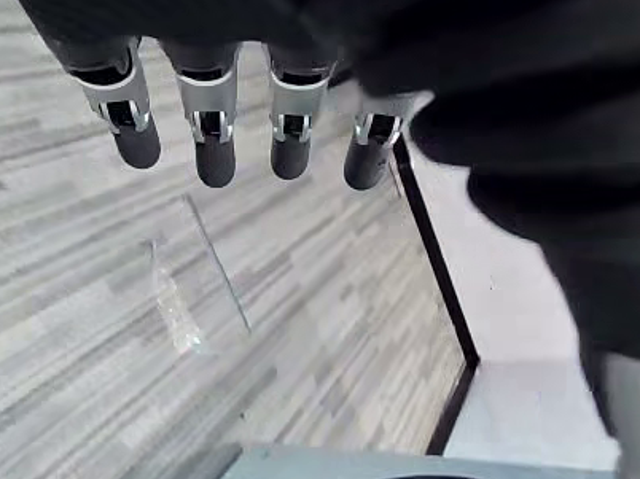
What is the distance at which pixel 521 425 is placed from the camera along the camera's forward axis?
4.991 ft

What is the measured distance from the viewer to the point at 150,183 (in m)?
0.82

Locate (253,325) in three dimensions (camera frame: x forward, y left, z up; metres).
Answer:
(0.976, 0.133, -0.175)

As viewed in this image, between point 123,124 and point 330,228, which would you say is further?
point 330,228

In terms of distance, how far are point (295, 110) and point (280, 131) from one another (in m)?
0.02

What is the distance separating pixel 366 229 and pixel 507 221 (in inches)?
54.67

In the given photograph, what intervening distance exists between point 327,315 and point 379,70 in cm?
115.8

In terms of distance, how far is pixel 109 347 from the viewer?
71.7 cm

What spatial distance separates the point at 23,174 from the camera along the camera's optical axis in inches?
25.93

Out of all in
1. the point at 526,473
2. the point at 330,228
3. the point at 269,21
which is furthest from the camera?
the point at 330,228

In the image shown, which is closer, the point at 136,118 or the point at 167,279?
the point at 136,118

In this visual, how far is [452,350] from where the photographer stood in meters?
1.85

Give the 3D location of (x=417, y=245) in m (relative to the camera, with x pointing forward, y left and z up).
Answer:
(1.766, -0.356, -0.025)

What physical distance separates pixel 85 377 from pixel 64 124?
37.6cm

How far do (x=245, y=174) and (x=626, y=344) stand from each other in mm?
984

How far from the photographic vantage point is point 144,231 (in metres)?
0.80

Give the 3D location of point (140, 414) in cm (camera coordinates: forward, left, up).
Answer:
(74.2, 27.6, -27.1)

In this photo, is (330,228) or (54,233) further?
(330,228)

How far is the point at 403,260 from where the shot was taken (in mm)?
1635

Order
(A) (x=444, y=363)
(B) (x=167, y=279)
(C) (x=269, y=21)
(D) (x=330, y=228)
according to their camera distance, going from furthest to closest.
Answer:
(A) (x=444, y=363) → (D) (x=330, y=228) → (B) (x=167, y=279) → (C) (x=269, y=21)

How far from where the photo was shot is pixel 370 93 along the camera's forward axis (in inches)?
2.82

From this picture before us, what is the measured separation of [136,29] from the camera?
75mm

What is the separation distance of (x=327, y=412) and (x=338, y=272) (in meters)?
0.35
